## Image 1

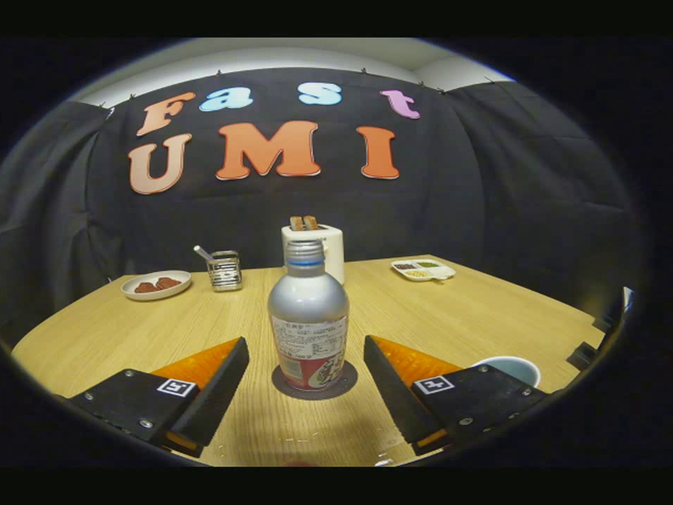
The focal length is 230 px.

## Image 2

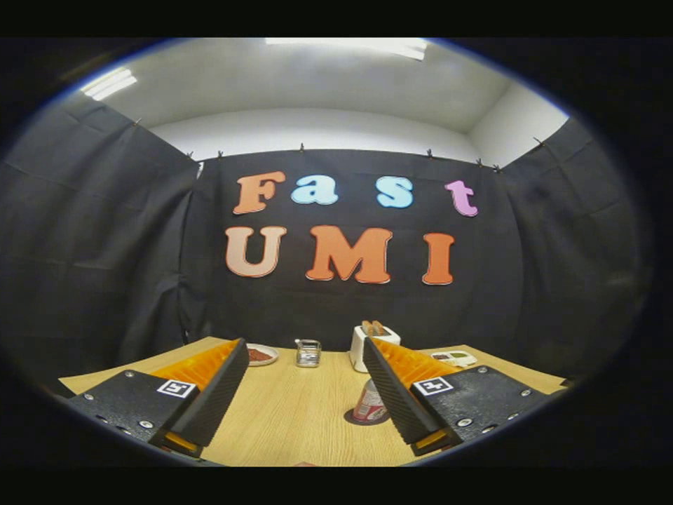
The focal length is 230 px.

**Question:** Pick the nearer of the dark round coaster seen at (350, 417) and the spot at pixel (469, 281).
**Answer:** dark round coaster seen at (350, 417)

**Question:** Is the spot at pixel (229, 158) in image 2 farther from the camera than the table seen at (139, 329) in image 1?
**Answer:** yes

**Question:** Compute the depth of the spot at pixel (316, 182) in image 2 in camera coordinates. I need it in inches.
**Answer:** 41.5

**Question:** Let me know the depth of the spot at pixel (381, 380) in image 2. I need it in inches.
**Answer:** 4.0

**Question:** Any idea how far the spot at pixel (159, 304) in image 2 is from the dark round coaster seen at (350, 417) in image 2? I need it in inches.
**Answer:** 39.8

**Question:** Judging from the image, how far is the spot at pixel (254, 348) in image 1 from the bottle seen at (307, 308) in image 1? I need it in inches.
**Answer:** 6.9

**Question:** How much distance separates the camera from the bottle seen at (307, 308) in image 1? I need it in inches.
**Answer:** 6.3

